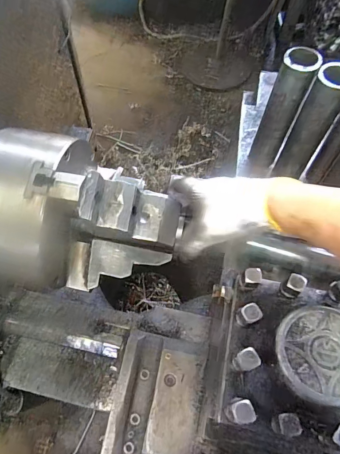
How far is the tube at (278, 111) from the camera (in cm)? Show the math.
Endpoints: (309, 48), (246, 175)
Real size ≈ 21.3 cm
Apparent size = √((309 - 246)² + (175 - 48)²) = 142 px
Focal length ≈ 340 px
Depth = focal length · real size / apparent size = 340 · 21.3 / 142 = 51.0 cm
